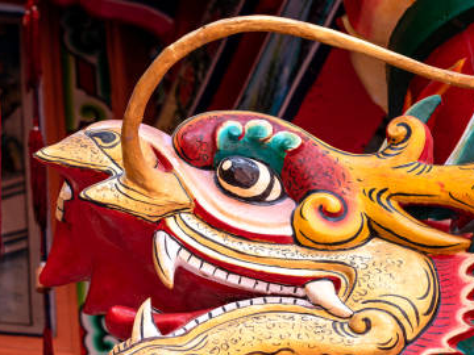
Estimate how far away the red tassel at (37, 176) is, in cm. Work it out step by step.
Edges: (34, 125), (41, 227)
Real size: about 24.0 cm
Size in pixels = sqrt((41 - 34)^2 + (227 - 125)^2) = 102 px
Focal length: about 1260 px
Depth = focal length * real size / size in pixels = 1260 * 24.0 / 102 = 296.5 cm
